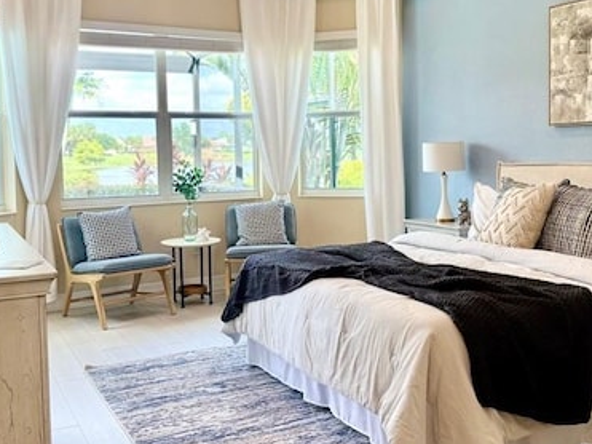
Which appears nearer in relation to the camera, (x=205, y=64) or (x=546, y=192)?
(x=546, y=192)

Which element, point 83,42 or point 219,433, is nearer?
point 219,433

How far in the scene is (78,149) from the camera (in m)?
5.75

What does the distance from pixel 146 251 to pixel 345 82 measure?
8.02ft

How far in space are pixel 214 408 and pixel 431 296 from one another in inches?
53.7

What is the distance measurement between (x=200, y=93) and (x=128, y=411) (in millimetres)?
3483

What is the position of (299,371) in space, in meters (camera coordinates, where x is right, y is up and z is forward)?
(0.02, -0.77, 3.50)

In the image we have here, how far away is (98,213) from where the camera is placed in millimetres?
5448

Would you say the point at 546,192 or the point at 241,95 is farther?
the point at 241,95

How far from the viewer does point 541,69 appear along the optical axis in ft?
15.0

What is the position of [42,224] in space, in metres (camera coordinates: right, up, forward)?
(-2.03, -0.01, 5.38)

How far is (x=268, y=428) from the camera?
126 inches

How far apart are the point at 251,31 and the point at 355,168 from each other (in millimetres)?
1618

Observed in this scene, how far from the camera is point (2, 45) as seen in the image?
5110mm

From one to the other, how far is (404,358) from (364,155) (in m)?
3.68

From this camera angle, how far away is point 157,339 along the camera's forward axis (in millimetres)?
4746

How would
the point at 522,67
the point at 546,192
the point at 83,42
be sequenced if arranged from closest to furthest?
the point at 546,192, the point at 522,67, the point at 83,42

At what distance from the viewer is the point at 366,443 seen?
9.90ft

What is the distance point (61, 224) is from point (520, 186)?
3.49m

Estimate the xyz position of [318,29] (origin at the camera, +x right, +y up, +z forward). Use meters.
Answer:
(0.21, 1.83, 6.19)

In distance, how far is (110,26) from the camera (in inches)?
222

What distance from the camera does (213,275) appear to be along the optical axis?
6219 millimetres

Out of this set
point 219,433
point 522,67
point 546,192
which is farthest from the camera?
point 522,67
